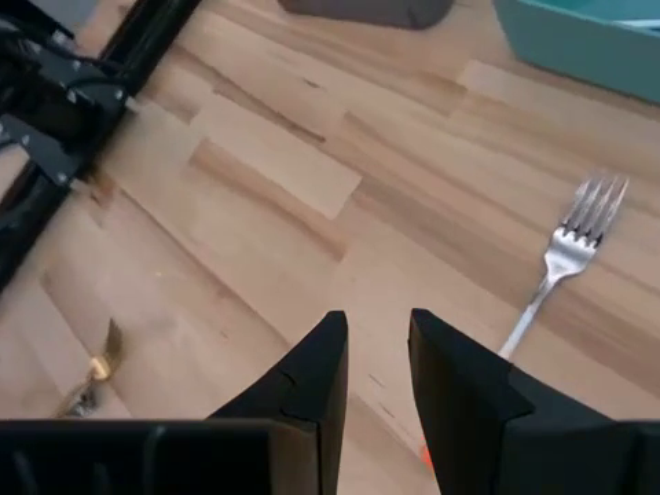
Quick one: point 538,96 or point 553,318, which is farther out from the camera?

I think point 538,96.

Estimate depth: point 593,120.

28.2 centimeters, roughly.

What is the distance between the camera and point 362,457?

Roughly 28.6 centimeters from the viewpoint.

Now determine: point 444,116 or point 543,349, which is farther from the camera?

That would be point 444,116.

